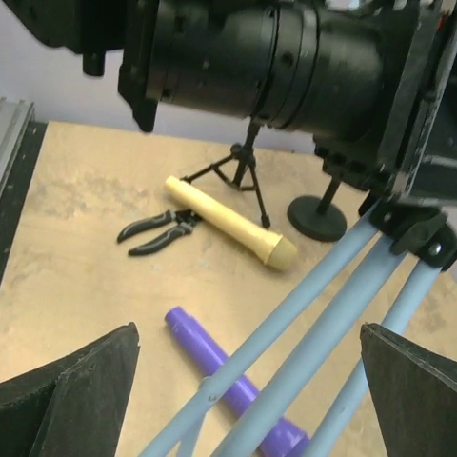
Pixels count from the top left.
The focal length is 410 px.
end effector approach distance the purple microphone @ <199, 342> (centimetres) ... 18.1
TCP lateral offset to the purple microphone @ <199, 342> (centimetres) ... 5.9 left
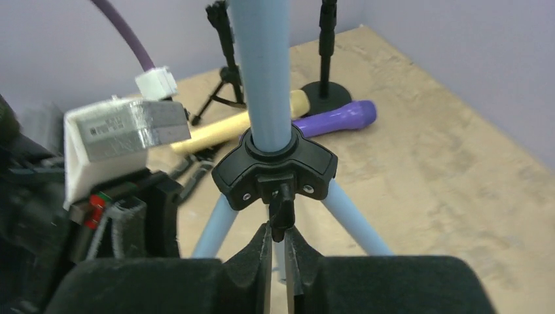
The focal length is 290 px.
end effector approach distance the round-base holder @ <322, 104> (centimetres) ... 36.7
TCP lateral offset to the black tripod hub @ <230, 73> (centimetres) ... 7.9 left
